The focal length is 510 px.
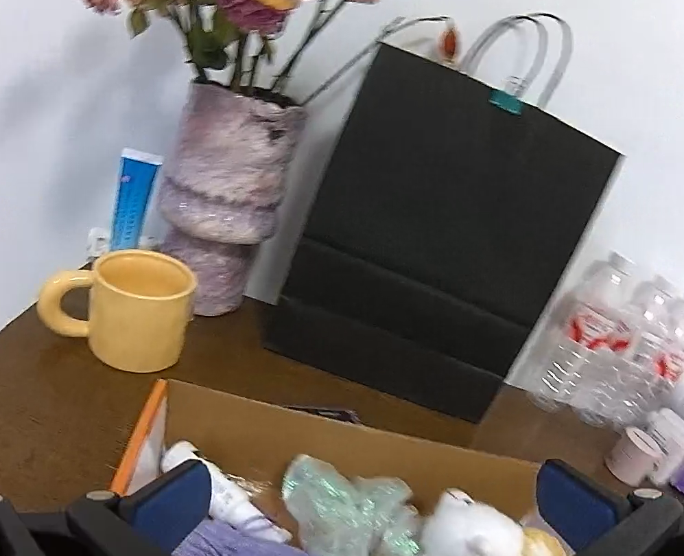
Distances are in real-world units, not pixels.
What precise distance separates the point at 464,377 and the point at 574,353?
7.12 inches

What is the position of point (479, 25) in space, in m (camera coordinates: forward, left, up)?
(0.516, -0.148, 0.289)

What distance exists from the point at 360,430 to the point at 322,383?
0.174 metres

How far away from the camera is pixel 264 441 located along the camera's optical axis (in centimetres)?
34.1

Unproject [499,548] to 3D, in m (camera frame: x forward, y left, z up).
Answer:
(0.282, -0.099, -0.169)

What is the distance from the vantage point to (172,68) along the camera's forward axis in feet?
1.852

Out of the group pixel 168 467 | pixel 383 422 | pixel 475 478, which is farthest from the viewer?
pixel 383 422

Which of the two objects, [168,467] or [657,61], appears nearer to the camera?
[168,467]

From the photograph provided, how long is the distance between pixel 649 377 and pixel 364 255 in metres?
0.432

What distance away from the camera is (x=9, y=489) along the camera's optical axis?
0.870 feet

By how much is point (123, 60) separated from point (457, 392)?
56.4 centimetres

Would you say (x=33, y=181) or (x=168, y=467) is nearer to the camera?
(x=168, y=467)

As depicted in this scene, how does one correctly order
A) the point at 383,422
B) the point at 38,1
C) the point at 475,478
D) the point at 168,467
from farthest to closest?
the point at 38,1
the point at 383,422
the point at 475,478
the point at 168,467

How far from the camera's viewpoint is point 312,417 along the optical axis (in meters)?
0.338

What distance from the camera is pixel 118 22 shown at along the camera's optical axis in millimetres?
547

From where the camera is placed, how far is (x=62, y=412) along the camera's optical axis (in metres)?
0.347

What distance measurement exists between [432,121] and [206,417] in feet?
1.041

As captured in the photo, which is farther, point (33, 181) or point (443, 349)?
point (33, 181)

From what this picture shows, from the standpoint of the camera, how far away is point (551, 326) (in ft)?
2.083

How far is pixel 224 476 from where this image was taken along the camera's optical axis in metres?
0.316

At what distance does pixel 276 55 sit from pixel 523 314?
1.287ft

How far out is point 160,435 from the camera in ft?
1.029

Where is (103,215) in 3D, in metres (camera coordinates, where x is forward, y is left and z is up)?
(0.632, 0.318, 0.089)
